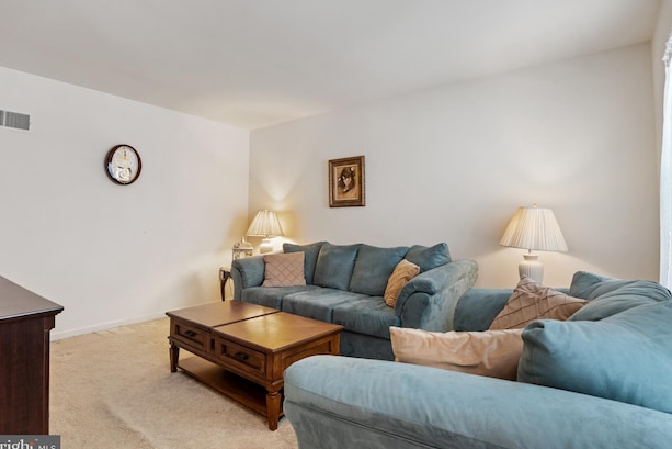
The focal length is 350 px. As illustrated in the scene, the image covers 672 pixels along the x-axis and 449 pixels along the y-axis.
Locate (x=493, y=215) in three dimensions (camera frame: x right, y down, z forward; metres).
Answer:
(1.40, -0.08, 3.12)

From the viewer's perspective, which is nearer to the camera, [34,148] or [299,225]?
[34,148]

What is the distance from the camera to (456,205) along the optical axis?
10.9ft

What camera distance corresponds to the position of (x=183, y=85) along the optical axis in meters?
3.38

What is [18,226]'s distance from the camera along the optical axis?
3.13m

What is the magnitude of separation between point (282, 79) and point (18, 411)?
2882 millimetres

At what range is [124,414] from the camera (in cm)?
205

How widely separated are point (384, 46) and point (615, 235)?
2.22 metres

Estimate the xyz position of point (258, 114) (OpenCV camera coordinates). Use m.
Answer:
(-0.96, -1.35, 4.33)

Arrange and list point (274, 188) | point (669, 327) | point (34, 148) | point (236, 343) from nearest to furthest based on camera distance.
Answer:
point (669, 327)
point (236, 343)
point (34, 148)
point (274, 188)

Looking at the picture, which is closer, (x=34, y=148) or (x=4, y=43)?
(x=4, y=43)

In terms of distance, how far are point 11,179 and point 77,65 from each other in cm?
117

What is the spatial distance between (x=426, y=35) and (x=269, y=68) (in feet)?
4.34

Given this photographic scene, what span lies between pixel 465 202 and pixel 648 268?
1.38 metres

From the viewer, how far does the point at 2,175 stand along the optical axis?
3061 mm

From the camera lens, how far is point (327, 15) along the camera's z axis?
222 centimetres

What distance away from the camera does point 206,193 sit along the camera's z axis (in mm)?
4588

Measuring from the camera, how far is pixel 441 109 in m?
3.40

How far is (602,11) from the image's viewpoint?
7.16 feet

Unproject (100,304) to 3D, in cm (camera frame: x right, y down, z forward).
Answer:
(-245, 83, 364)

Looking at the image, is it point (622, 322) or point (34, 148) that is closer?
point (622, 322)

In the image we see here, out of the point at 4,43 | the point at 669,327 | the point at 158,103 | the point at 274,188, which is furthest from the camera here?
the point at 274,188

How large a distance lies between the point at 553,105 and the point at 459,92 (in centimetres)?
79
